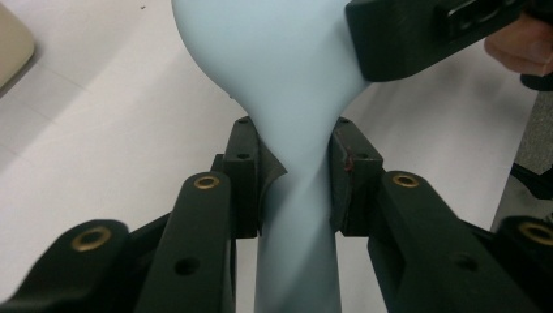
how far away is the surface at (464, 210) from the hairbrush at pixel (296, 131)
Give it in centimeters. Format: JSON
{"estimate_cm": 13.5}
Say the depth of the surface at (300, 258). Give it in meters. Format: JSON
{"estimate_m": 0.091}
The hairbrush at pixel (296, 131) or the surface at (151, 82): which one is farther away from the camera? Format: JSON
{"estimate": "surface at (151, 82)"}
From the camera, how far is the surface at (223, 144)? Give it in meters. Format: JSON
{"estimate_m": 0.188}
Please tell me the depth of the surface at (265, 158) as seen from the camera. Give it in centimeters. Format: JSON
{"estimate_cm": 9.8}
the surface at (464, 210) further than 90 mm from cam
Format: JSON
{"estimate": true}
